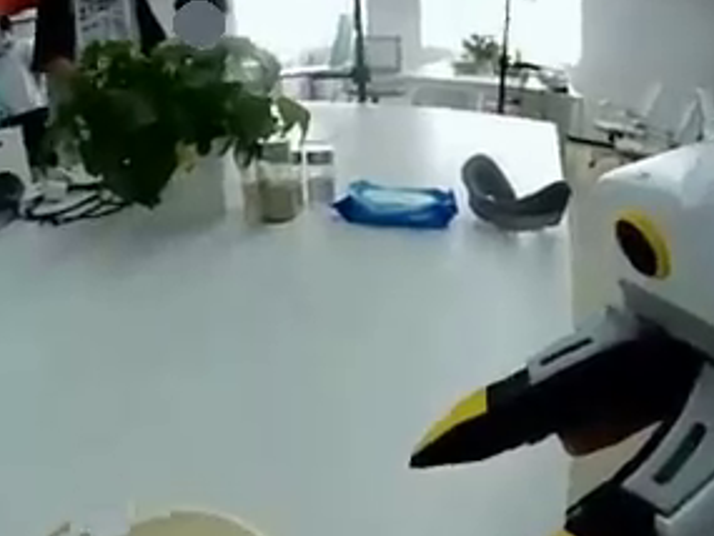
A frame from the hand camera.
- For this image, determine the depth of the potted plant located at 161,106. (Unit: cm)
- 65.3 cm.
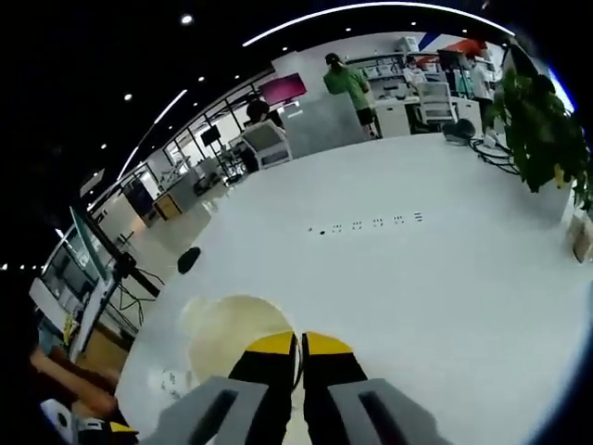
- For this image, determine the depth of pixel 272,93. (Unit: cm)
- 207.9 cm.
